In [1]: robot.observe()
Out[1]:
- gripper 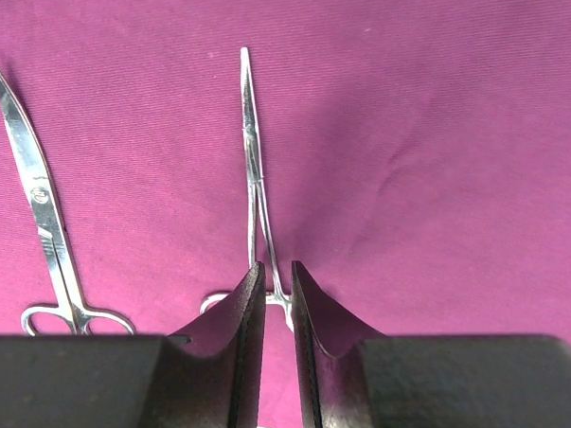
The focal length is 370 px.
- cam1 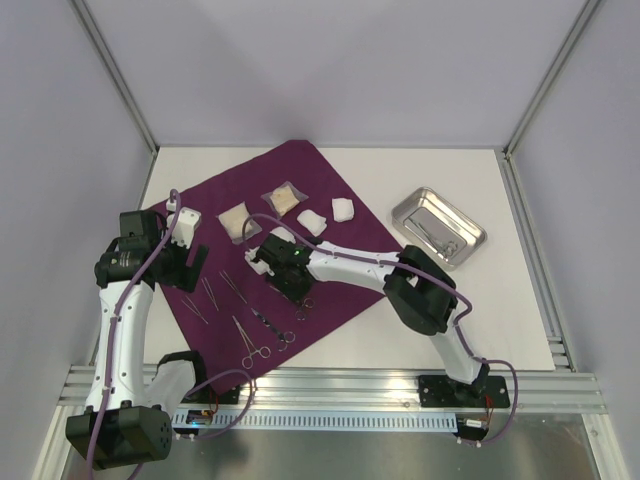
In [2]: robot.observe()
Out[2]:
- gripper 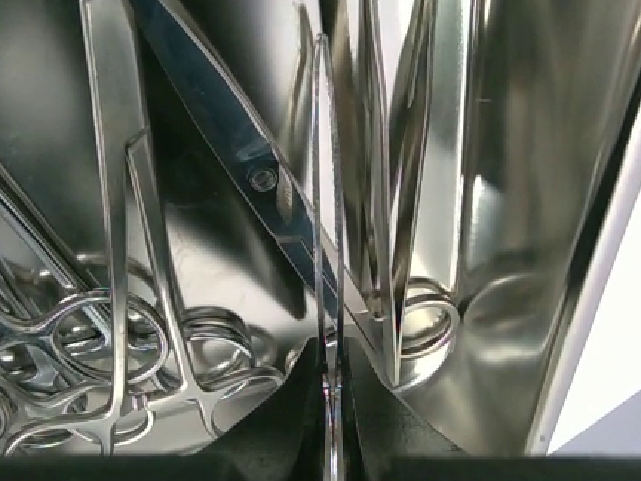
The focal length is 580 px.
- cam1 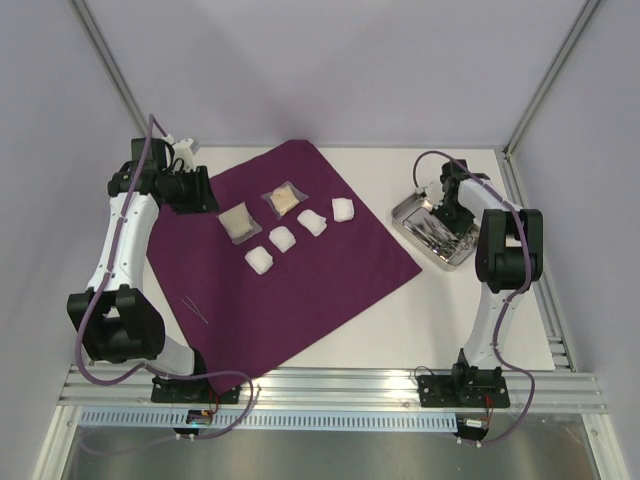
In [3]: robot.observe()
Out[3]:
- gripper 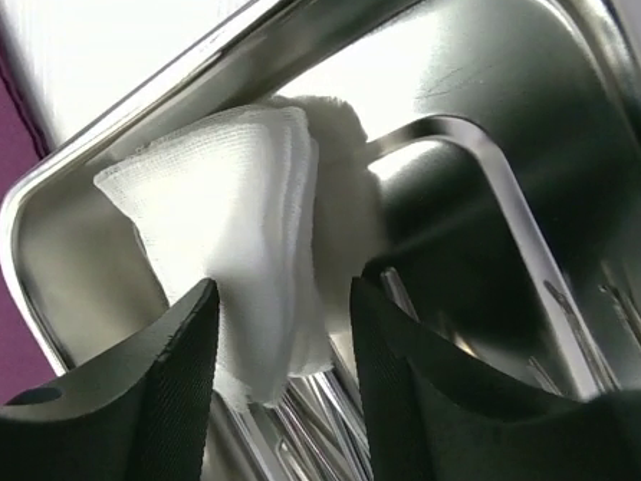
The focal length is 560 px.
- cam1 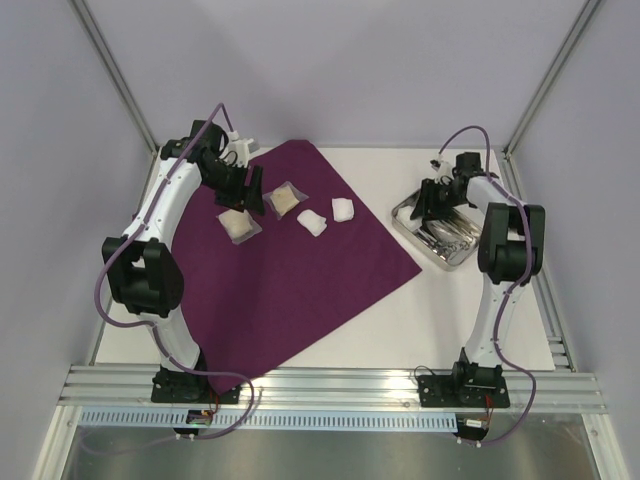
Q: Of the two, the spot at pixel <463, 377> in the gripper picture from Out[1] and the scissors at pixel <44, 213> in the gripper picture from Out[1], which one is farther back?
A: the scissors at pixel <44, 213> in the gripper picture from Out[1]
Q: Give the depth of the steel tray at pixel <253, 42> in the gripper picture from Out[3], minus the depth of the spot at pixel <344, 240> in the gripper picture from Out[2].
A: -3.0 cm
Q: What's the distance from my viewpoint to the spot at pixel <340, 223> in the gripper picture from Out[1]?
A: 14.2 cm
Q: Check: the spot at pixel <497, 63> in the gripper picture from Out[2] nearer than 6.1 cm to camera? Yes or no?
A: no
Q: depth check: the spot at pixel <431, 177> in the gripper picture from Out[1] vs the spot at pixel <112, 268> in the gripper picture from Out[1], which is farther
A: the spot at pixel <112, 268> in the gripper picture from Out[1]
